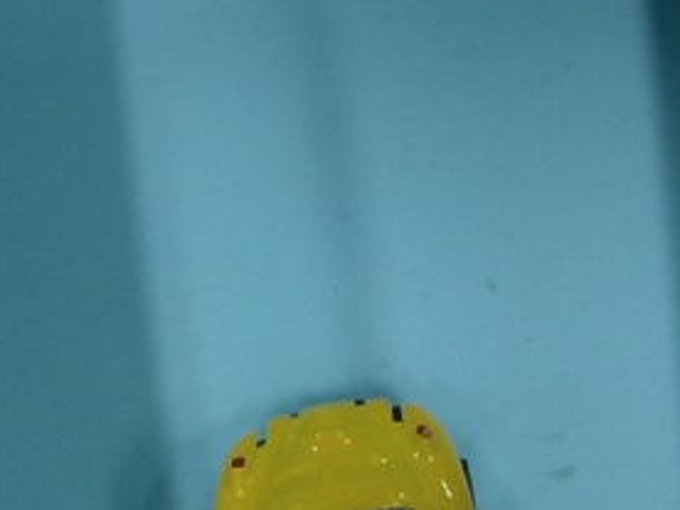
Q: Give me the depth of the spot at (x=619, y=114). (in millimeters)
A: 214
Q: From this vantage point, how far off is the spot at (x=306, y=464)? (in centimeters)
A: 19.6
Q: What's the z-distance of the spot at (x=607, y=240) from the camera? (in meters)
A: 0.214
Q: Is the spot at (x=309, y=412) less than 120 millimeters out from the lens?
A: no
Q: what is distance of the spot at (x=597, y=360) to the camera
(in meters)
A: 0.214
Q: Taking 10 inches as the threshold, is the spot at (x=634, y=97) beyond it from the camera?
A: no
